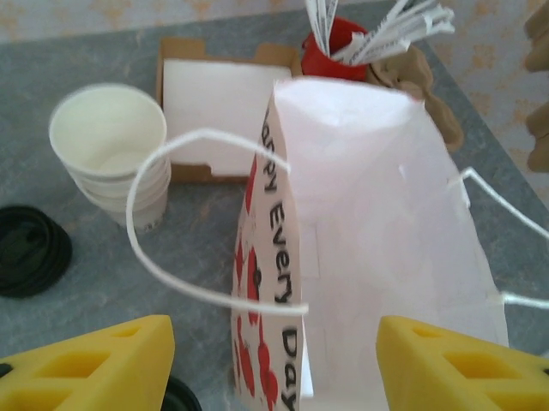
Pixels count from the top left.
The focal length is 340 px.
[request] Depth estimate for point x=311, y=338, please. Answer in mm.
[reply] It's 408 mm away.
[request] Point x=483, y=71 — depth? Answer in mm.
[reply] The camera is 671 mm from point x=483, y=71.
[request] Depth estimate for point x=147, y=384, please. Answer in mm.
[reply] Approximately 77 mm.
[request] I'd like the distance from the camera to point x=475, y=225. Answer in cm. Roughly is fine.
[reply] Depth: 54 cm.
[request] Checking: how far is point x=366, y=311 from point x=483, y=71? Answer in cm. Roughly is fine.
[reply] approx 61 cm
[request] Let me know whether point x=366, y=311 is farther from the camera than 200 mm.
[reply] Yes.
